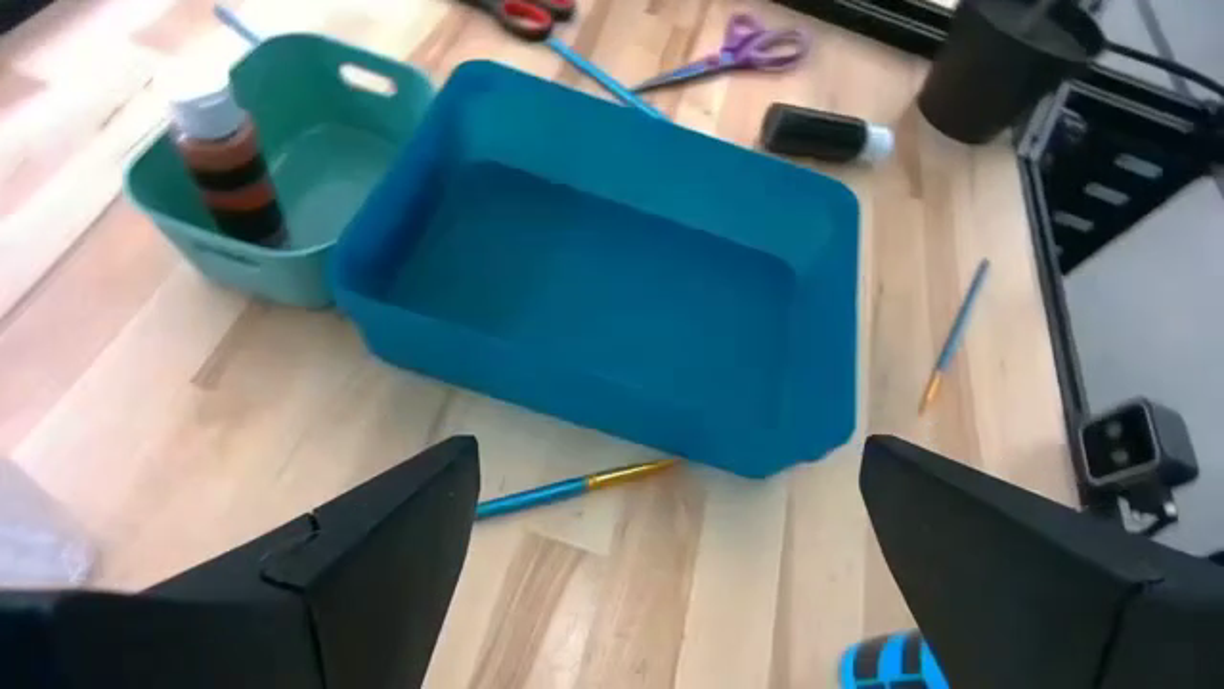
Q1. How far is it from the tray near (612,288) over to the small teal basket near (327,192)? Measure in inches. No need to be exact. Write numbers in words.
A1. Seven inches.

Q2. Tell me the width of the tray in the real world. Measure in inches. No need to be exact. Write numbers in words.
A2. Ten inches.

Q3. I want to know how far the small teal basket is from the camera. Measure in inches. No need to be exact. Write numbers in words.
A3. Fifteen inches.

